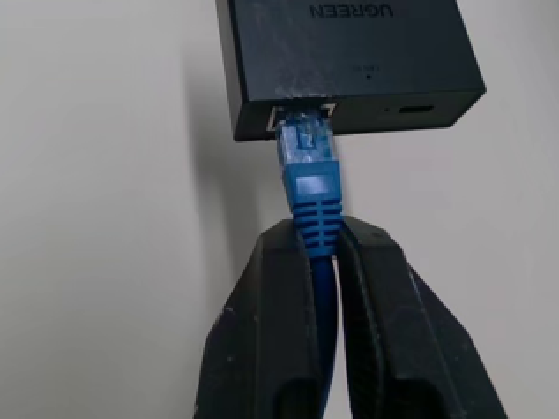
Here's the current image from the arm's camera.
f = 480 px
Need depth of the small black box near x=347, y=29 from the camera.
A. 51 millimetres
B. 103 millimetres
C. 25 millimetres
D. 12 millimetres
B

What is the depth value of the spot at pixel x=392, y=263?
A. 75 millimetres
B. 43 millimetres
A

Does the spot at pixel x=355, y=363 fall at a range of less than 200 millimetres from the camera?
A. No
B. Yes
B

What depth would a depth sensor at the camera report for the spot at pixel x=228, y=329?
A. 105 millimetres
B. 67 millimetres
B

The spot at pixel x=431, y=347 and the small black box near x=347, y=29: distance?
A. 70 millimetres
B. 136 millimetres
A

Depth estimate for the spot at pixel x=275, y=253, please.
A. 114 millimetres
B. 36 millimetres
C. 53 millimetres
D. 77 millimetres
D

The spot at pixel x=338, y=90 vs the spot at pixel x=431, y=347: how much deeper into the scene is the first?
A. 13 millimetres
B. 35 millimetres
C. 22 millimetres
B

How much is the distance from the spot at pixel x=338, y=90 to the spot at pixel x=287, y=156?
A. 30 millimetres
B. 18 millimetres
B

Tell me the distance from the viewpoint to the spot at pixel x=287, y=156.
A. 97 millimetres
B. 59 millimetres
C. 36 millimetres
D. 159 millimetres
A

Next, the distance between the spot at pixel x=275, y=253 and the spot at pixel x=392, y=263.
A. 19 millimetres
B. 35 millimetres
A

